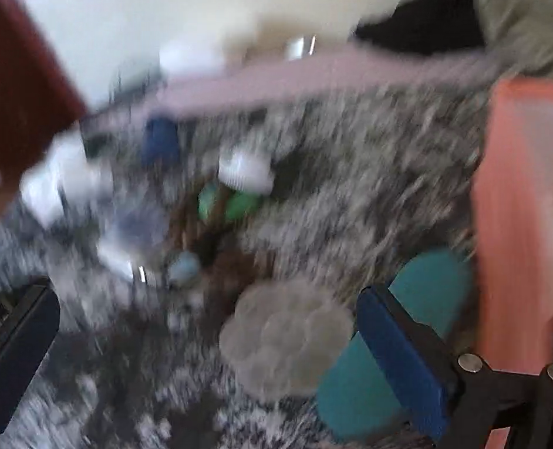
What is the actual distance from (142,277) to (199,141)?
229 mm

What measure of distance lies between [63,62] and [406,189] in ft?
3.130

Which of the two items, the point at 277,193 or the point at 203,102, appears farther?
the point at 203,102

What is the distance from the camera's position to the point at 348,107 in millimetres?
468

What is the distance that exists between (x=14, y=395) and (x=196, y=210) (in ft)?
1.122

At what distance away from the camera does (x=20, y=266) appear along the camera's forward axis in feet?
1.425

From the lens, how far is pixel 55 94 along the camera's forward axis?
93.6 cm

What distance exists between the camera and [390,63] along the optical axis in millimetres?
513

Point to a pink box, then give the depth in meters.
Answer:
[509, 233], 0.214 meters

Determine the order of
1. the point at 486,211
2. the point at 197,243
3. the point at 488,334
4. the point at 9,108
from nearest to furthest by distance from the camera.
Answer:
the point at 488,334, the point at 486,211, the point at 197,243, the point at 9,108

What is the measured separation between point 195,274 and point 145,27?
0.643 metres

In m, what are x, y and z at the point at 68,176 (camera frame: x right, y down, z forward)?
(-0.300, -0.066, 0.459)

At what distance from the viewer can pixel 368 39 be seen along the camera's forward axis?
56.7 cm

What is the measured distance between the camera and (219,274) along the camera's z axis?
1.157 ft

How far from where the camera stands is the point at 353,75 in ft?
1.690

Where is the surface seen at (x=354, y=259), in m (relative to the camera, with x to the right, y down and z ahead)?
(0.073, 0.032, 0.327)

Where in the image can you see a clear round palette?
[283, 338]

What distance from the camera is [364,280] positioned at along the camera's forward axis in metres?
0.311

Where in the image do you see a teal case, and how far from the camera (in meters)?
[360, 391], 0.214 meters

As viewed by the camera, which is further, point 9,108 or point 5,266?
point 9,108
